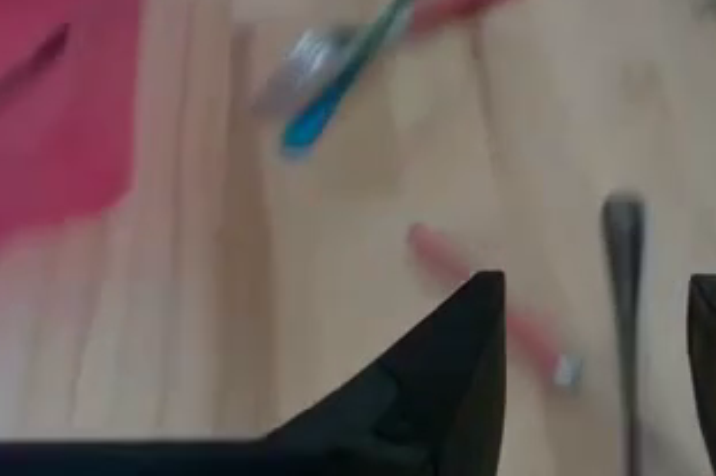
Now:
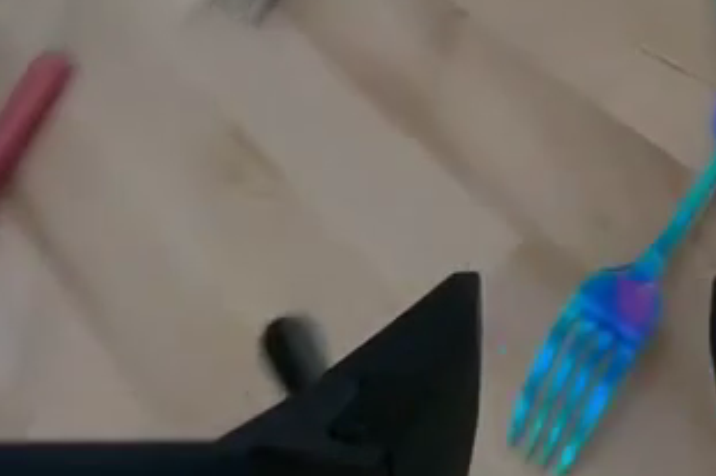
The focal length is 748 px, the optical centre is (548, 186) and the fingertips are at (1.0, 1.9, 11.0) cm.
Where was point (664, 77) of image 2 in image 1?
out of view
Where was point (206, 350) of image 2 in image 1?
[560, 195]
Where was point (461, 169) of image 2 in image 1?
out of view
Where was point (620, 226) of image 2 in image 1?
out of view
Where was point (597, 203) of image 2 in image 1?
out of view
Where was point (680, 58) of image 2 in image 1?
out of view
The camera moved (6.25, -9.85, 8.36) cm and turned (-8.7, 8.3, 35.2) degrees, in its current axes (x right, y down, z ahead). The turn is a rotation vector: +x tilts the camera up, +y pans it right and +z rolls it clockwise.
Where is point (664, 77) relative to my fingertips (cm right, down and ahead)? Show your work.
In image 1: out of view, so can't triangulate
Depth by eye ≈ 25.7 cm
Right of the camera = (x − centre x) × depth / focal length = (664 − 548) × 25.7 / 748 = 4.0 cm
Down from the camera = (y − centre y) × depth / focal length = (77 − 186) × 25.7 / 748 = -3.7 cm
From the fingertips = (right, down, depth) − fingertips = (4.0, -3.7, 25.7) − (1.0, 1.9, 11.0) = (3.0, -5.6, 14.7) cm
Between the fingers? no
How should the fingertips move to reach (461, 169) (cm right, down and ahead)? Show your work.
In image 1: out of view, so can't triangulate
Depth by eye ≈ 26.6 cm
Right of the camera = (x − centre x) × depth / focal length = (461 − 548) × 26.6 / 748 = -3.1 cm
Down from the camera = (y − centre y) × depth / focal length = (169 − 186) × 26.6 / 748 = -0.6 cm
From the fingertips = (right, down, depth) − fingertips = (-3.1, -0.6, 26.6) − (1.0, 1.9, 11.0) = (-4.1, -2.5, 15.6) cm
Between the fingers? no
